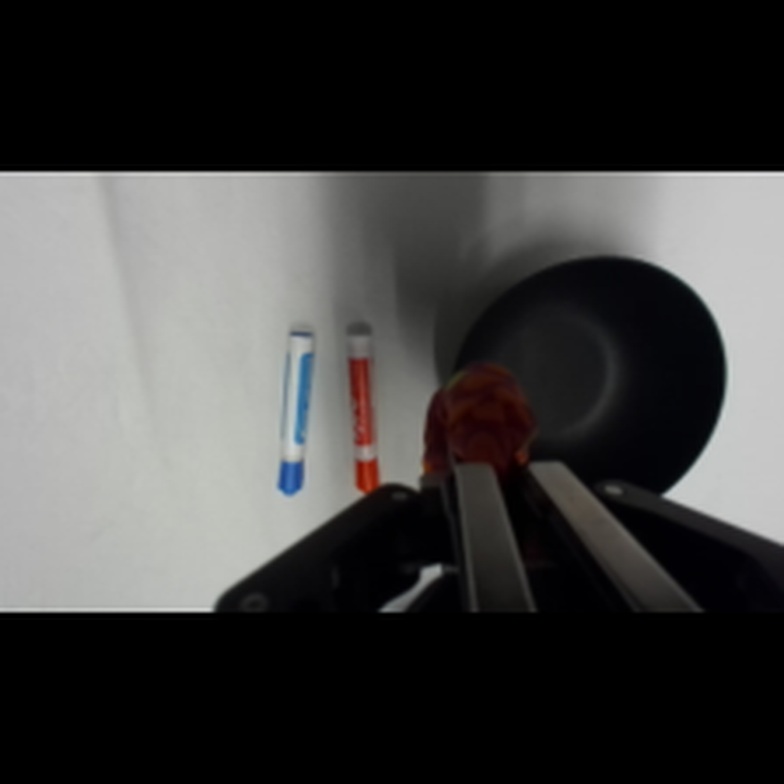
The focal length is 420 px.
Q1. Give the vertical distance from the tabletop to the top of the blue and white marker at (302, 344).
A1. 1.6 centimeters

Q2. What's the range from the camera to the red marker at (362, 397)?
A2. 30.1 centimeters

